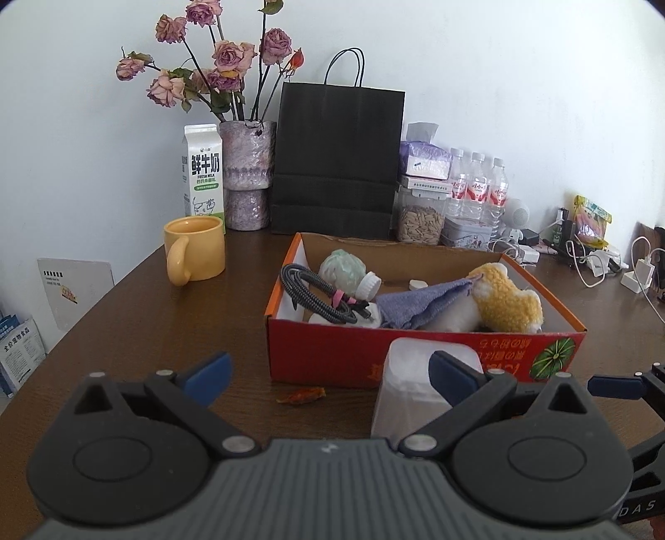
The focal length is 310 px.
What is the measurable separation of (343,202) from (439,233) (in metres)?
0.223

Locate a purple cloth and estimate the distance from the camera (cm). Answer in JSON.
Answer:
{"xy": [420, 301], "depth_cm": 29.3}

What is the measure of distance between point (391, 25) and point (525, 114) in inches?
16.66

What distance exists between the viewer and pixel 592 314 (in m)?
0.425

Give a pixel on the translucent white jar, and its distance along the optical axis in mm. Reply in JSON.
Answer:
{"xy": [410, 382], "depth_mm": 176}

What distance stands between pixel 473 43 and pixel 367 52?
287mm

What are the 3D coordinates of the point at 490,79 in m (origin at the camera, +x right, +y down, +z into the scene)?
(0.410, -0.507, 0.599)

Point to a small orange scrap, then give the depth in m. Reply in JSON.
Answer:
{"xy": [301, 396], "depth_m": 0.246}

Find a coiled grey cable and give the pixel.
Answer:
[320, 297]

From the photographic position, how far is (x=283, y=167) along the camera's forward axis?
609 mm

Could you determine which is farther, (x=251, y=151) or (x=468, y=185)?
(x=468, y=185)

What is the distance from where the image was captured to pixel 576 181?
700 millimetres

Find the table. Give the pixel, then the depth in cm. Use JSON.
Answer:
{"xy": [166, 316], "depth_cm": 34.8}

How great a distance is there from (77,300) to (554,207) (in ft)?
5.362

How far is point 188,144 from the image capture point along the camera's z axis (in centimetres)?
51.0

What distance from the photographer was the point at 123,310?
13.60 inches

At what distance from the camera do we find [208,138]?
0.535 metres

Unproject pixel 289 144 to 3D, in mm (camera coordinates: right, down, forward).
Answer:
(-84, -270, 590)

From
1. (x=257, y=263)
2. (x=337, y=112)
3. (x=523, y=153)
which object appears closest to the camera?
(x=257, y=263)

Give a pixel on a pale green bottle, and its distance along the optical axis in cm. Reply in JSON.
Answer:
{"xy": [345, 272], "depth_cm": 40.0}

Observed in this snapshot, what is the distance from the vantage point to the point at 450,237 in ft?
2.177

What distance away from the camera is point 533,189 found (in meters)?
0.720

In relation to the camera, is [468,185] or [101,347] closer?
[101,347]
